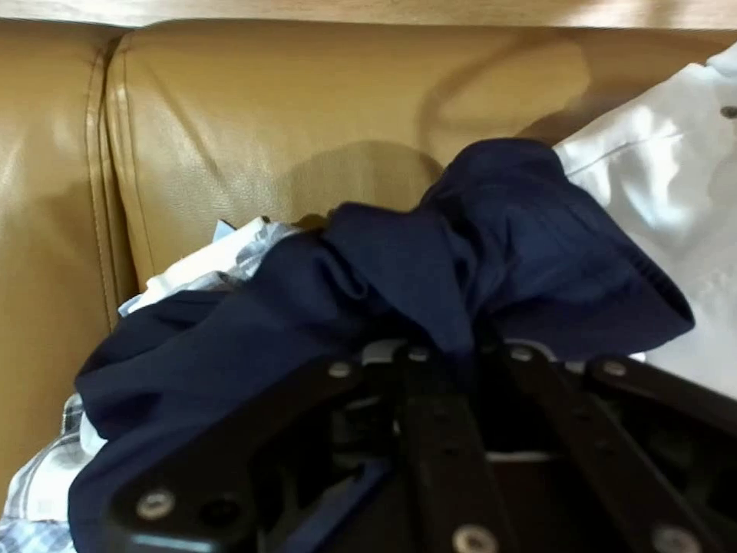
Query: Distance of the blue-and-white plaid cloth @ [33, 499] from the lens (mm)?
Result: ~304 mm
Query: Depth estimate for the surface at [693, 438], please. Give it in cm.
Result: ~11.1 cm
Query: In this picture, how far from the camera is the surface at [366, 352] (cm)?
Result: ~13.4 cm
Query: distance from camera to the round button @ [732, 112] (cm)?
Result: ~27.5 cm
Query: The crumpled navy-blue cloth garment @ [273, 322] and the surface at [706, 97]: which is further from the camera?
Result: the surface at [706, 97]
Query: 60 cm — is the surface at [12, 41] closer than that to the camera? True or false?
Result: true
